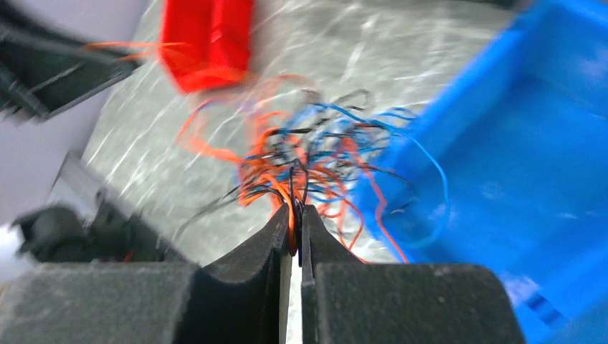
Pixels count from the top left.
### Which is closer to the camera if you compare the surface at (378, 89) and the surface at (582, 240)?
surface at (582, 240)

### Estimate how far from the lens the surface at (553, 294) is. (in centimeters) Just the number.
27.6

### Range to the surface at (590, 103)? (in centimeters) Just the number.
27.8

### Give me the direct distance from the surface at (545, 168) to the surface at (378, 89). (in centimeters) Just the number.
19.3

